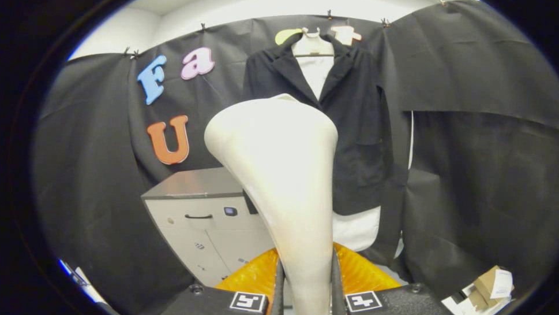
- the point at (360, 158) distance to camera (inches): 19.5
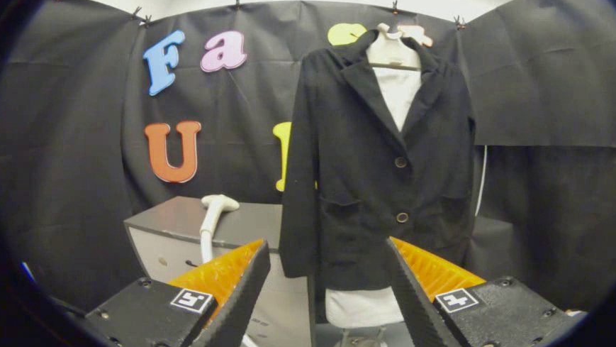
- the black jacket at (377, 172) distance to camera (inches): 17.0
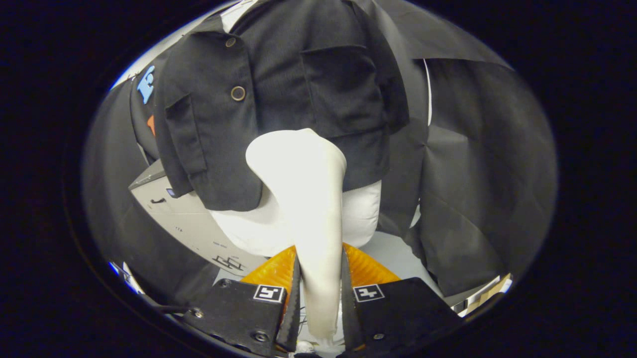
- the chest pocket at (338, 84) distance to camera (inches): 6.2
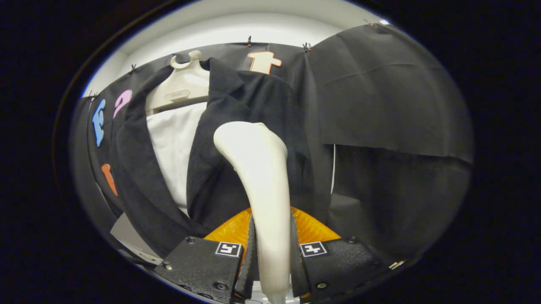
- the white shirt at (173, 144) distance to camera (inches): 6.3
